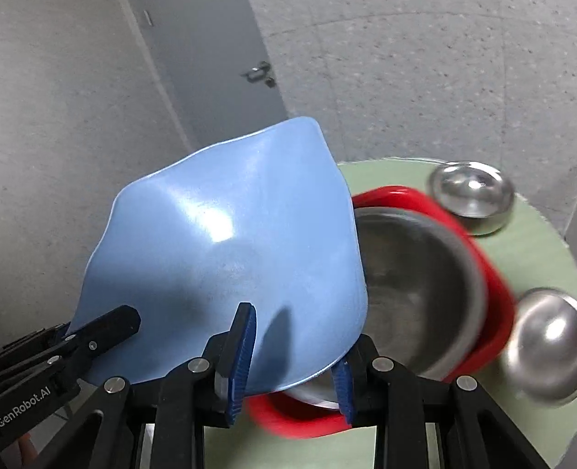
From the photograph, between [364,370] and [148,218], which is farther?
[148,218]

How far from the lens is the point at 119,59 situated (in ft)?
4.09

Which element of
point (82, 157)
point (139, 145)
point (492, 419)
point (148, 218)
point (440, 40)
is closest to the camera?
point (492, 419)

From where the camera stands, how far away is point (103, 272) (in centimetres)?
17.8

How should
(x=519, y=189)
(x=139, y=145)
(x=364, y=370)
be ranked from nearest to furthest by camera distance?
(x=364, y=370)
(x=519, y=189)
(x=139, y=145)

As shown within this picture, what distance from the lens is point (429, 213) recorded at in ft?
0.91

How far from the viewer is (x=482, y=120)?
25.71 inches

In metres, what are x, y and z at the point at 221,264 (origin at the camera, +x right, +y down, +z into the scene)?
(-0.047, 0.021, 0.194)

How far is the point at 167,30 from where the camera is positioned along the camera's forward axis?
1.20m

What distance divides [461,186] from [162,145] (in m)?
1.76

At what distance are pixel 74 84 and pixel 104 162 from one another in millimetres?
526

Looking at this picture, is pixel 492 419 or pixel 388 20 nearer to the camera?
pixel 492 419

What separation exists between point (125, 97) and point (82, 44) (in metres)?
0.48

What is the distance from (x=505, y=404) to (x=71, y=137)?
1.87m

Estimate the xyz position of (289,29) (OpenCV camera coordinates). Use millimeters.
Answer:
(4, -747, 842)

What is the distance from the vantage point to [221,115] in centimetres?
145.9

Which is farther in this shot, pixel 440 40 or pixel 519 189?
pixel 519 189

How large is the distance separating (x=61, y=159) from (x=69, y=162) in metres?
0.05

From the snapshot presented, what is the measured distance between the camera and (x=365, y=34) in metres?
0.71

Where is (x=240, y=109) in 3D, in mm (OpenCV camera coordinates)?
(-242, -632, 1329)

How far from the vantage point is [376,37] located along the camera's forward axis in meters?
0.69

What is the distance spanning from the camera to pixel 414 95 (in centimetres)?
75.6

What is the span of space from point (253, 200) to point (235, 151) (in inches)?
1.69
